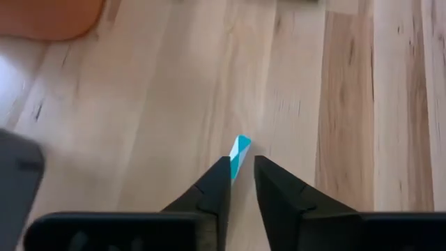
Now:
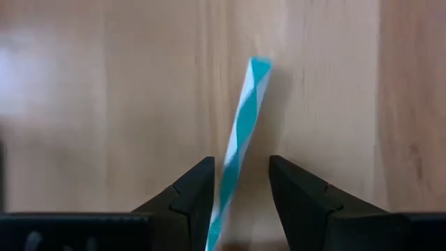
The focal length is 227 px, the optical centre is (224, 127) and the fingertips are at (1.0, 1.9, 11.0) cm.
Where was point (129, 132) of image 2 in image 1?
[145, 170]
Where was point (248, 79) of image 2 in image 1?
[235, 148]
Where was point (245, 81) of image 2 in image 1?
[232, 150]
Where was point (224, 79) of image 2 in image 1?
[218, 147]
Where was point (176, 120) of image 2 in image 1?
[180, 167]
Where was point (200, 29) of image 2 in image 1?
[207, 112]
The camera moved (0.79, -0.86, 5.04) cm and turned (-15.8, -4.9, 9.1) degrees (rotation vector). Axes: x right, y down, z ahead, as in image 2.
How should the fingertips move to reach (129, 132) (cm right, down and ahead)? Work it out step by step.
Match in image 1: (145, 170)
Lens distortion: small
Without the rotation = (145, 170) rotated by (15.8, 4.9, -9.1) degrees = (170, 117)
Shift in x = 170 - 129 = 41 px
Pixels from centre = 170 - 224 = -54 px
Depth = (focal length * move right - pixels from centre * move ahead) / shift = (227 * 0.79 - (-54) * 5.04) / 41 = (179.33 - (-272.16)) / 41 = 451.49 / 41 = 11.0 cm
Right of the camera = (x - centre x) * depth / focal length = (129 - 224) * 11.0 / 227 = -4.6 cm
Down from the camera = (y - centre y) * depth / focal length = (132 - 127) * 11.0 / 227 = 0.2 cm
From the fingertips = (right, down, depth) - fingertips = (-4.6, 0.2, 11.0) - (1.0, 1.9, 11.0) = (-5.6, -1.7, 0.0) cm
Would closing now pinch that exact spot? no
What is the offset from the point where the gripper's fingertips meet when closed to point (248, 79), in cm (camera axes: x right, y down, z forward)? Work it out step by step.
Match in image 1: (235, 148)
Lens distortion: small
Without the rotation = (235, 148) rotated by (15.8, 4.9, -9.1) degrees = (253, 81)
Shift in x = 253 - 248 = 5 px, too small to triangulate
Depth by eye ~ 10.1 cm
Right of the camera = (x - centre x) * depth / focal length = (248 - 224) * 10.1 / 227 = 1.1 cm
Down from the camera = (y - centre y) * depth / focal length = (79 - 127) * 10.1 / 227 = -2.1 cm
From the fingertips = (right, down, depth) - fingertips = (1.1, -2.1, 10.1) - (1.0, 1.9, 11.0) = (0.1, -4.0, -0.9) cm
Would closing now pinch that exact spot? no
